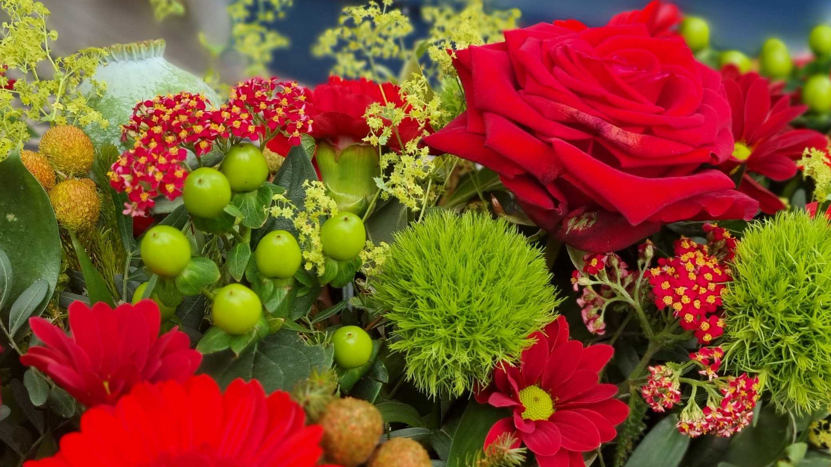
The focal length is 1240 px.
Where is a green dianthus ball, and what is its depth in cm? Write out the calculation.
Position in the image: (811, 309)
Edges: (793, 212), (827, 406)
Size in the image = sqrt((827 - 793)^2 + (406 - 212)^2) = 197 px
Physical size ≈ 5.5 cm
Distance = focal length * physical size / size in the image = 1240 * 5.5 / 197 = 34.6 cm
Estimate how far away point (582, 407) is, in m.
0.341
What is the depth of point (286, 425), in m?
0.278
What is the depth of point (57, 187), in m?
0.350
